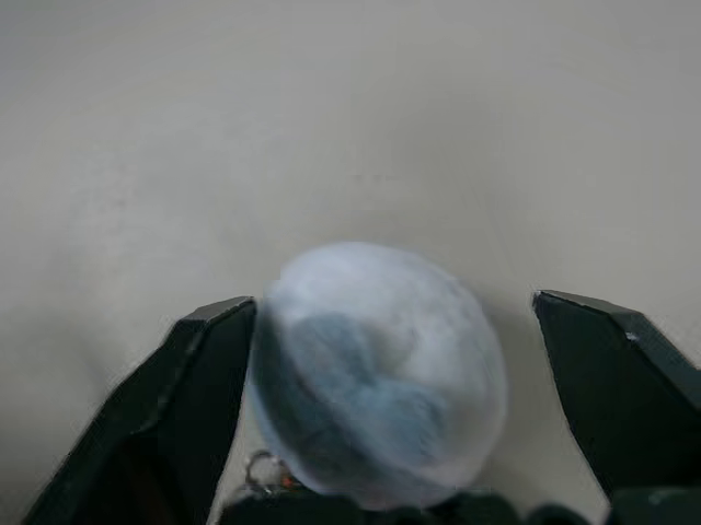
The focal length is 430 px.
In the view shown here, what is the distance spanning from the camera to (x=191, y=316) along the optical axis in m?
0.079

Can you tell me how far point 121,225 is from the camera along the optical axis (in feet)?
0.549

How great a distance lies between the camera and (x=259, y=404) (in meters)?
0.091

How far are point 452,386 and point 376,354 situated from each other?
0.016 metres

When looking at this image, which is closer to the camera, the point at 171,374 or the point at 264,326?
the point at 171,374

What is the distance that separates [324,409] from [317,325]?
0.62 inches

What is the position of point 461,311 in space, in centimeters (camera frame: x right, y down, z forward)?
(2.5, 1.1, 9.4)

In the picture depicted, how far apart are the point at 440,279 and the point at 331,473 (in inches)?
1.78

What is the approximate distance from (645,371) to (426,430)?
3.6 cm

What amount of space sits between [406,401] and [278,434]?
28mm

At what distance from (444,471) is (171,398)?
0.164 ft

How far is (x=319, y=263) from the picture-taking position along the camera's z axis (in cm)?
10.0

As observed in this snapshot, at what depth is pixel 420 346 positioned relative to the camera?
0.271ft

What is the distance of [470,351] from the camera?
9.6 cm

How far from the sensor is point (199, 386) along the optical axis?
2.70 inches

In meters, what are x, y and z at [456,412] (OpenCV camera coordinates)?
(0.021, 0.029, 0.084)

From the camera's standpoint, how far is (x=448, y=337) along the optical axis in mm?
89

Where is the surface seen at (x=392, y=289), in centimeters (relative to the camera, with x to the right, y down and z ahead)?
(1.0, 0.6, 8.9)

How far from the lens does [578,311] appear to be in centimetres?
8.4

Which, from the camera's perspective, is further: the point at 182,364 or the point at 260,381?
the point at 260,381

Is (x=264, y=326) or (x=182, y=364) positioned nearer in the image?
(x=182, y=364)
